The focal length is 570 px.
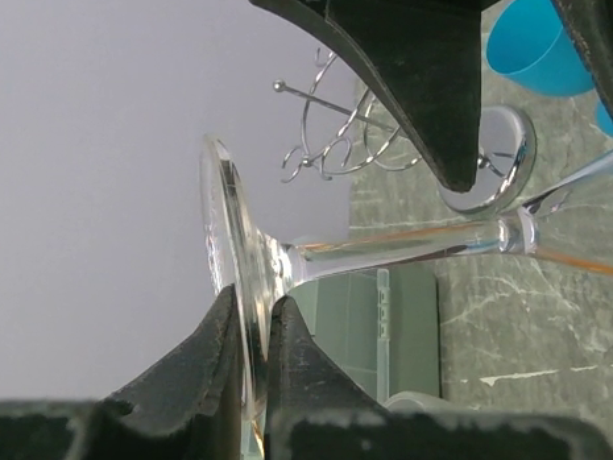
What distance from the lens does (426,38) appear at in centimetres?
23.8

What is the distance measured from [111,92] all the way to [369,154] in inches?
17.20

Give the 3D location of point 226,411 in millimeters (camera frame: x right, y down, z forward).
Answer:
(-11, 24, 75)

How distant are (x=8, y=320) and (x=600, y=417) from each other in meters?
0.642

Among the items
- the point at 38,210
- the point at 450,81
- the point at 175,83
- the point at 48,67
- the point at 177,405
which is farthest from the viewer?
the point at 175,83

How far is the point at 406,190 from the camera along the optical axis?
86.8 cm

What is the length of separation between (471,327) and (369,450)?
0.689m

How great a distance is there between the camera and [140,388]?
8.2 cm

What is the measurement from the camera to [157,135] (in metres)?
0.829

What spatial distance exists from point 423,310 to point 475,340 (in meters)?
0.071

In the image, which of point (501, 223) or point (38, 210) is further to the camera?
point (38, 210)

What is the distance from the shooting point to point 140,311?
2.454ft

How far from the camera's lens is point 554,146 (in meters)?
0.653

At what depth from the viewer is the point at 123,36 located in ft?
2.767

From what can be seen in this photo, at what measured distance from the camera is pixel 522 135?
680mm

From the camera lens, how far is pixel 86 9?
823mm

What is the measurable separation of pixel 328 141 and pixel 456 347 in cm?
45.5

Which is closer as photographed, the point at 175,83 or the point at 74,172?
the point at 74,172

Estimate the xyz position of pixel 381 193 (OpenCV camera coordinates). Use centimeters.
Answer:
(12.0, -5.9, 92.1)

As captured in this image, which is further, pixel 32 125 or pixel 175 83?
pixel 175 83

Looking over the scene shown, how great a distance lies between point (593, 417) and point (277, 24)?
2.604ft

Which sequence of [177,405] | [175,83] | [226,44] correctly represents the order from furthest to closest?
1. [226,44]
2. [175,83]
3. [177,405]

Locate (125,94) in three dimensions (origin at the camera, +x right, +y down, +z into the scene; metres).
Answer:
(-0.264, -0.198, 0.821)
